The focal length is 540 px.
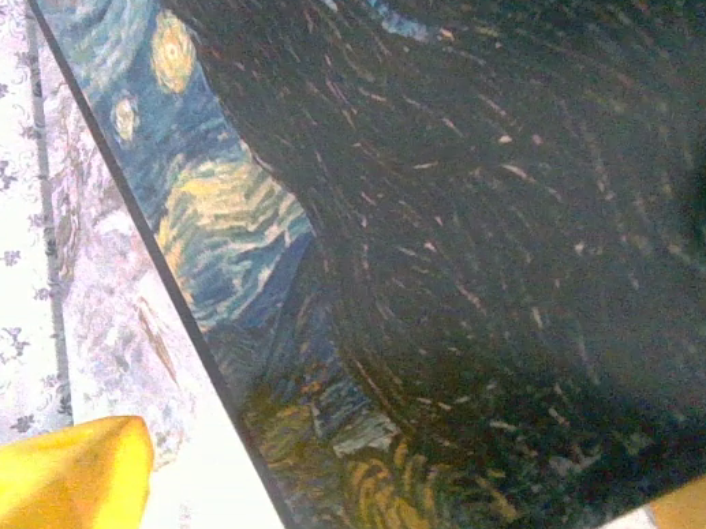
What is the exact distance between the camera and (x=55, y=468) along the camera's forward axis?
0.246 ft

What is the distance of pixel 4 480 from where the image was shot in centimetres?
7.5

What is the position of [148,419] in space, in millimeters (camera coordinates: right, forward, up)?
(-110, 297, -83)

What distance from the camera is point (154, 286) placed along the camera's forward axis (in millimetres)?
280

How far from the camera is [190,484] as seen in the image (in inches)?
10.78

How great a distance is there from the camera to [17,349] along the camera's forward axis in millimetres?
386

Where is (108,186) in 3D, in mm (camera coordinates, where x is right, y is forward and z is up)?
(-136, 304, 44)

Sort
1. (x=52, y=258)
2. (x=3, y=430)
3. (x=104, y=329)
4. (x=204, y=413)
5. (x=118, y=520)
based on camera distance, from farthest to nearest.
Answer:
(x=52, y=258) > (x=3, y=430) > (x=104, y=329) > (x=204, y=413) > (x=118, y=520)

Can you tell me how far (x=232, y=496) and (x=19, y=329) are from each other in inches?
9.21

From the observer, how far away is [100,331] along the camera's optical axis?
12.82 inches

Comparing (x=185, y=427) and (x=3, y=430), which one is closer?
(x=185, y=427)

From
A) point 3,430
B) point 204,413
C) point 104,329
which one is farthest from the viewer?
point 3,430

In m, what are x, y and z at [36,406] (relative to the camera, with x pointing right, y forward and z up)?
(-0.225, 0.395, -0.101)

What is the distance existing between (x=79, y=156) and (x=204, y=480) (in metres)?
0.201

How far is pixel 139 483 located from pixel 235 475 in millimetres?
164

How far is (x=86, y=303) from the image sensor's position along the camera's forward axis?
1.094 feet

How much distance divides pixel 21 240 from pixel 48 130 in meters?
0.089

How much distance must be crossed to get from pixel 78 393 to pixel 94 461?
0.309m

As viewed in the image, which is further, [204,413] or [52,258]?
[52,258]

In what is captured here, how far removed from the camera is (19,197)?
38.9 centimetres

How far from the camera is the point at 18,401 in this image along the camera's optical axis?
1.269ft

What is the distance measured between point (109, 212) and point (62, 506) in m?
0.258

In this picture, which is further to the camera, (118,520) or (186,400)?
(186,400)
